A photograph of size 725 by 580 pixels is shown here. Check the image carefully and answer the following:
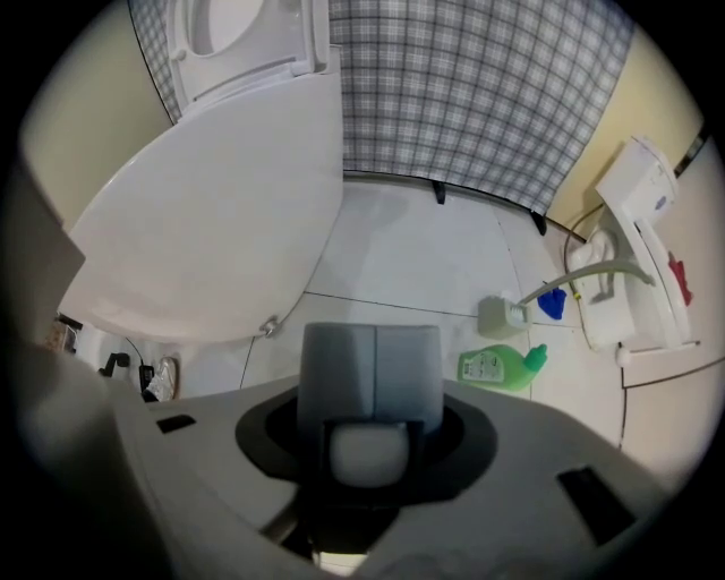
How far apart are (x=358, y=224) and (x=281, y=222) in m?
0.343

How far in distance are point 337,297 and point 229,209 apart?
13.34 inches

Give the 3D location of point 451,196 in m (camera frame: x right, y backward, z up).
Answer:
(0.382, -0.651, 0.407)

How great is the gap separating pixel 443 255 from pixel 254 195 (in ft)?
1.713

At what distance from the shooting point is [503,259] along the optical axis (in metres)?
0.515

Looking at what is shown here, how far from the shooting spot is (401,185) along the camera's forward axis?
0.674 m

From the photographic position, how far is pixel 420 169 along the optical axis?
0.579 m

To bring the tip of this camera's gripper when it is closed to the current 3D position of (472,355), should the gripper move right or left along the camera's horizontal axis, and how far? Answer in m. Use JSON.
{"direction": "right", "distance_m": 0.253}

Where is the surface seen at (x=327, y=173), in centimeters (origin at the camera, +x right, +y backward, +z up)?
(-9.1, -37.5, 28.8)

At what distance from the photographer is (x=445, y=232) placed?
561 mm

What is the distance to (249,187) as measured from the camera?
174mm

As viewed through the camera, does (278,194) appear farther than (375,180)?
No

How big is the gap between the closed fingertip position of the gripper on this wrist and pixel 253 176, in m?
0.247

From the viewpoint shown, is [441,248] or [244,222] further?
[441,248]

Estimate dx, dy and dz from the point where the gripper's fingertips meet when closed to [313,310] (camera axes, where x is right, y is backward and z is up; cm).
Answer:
(-13.0, -33.9, -0.6)

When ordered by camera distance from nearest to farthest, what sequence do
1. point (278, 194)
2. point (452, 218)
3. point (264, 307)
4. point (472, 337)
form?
point (278, 194)
point (264, 307)
point (472, 337)
point (452, 218)

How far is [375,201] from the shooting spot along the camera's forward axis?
62.6 centimetres

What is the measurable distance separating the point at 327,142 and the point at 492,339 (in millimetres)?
650

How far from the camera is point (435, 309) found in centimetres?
44.4

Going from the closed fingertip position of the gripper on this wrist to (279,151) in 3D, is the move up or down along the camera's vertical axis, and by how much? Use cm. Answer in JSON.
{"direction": "up", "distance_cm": 25.3}

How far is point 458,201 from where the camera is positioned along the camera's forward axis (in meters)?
0.640

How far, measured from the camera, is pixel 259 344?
15.98 inches

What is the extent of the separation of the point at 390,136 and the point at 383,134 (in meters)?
0.026

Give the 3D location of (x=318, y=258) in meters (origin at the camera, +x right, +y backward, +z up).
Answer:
(-0.139, -0.509, 0.092)

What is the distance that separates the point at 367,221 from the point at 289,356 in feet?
1.610

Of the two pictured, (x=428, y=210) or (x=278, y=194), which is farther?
(x=428, y=210)

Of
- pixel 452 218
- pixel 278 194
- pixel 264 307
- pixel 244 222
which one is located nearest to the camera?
pixel 244 222
